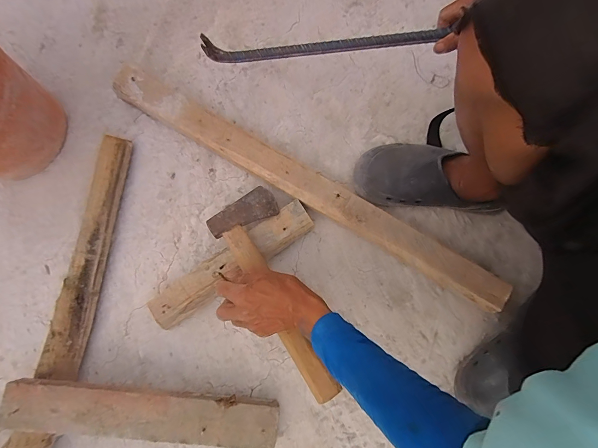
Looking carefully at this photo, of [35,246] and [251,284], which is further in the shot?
[35,246]

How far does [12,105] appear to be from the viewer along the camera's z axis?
468 mm

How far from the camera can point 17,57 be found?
643 mm

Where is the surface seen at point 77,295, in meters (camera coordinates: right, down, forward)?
(-0.361, 0.117, 0.514)

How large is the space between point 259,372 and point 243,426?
0.081m

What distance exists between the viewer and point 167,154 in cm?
59.5

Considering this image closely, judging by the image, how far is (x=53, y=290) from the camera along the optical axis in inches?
21.67

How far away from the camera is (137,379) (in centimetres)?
52.0

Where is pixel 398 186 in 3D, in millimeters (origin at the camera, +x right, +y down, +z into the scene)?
(168, -63, 531)

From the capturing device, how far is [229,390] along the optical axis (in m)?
0.520

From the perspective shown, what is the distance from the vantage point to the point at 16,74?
482 millimetres

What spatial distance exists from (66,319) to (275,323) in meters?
0.354

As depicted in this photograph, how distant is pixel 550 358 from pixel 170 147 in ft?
2.164

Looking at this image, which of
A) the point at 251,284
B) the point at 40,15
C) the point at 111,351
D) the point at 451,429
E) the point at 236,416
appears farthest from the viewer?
the point at 40,15

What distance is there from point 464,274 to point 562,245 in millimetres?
146

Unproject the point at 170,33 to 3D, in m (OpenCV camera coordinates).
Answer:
(-0.264, -0.393, 0.649)

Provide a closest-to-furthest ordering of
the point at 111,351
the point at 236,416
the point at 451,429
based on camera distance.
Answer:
the point at 451,429
the point at 236,416
the point at 111,351

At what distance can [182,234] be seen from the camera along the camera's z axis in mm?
563

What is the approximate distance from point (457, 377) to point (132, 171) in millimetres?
665

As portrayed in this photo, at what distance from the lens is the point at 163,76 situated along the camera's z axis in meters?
0.630

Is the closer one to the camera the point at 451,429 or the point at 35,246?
the point at 451,429

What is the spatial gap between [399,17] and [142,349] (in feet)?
2.640

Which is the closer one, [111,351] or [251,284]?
[251,284]
